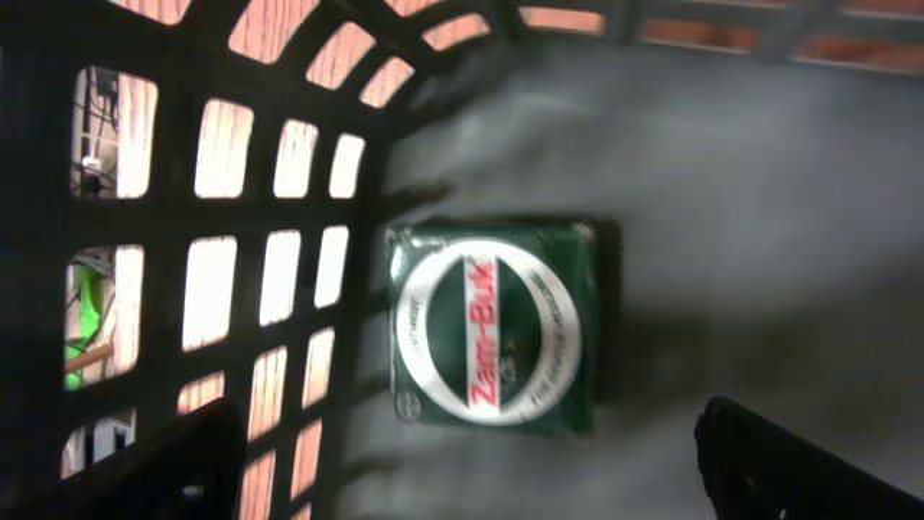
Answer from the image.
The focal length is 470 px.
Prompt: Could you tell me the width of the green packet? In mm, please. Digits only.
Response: 62

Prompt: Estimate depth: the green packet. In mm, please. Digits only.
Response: 137

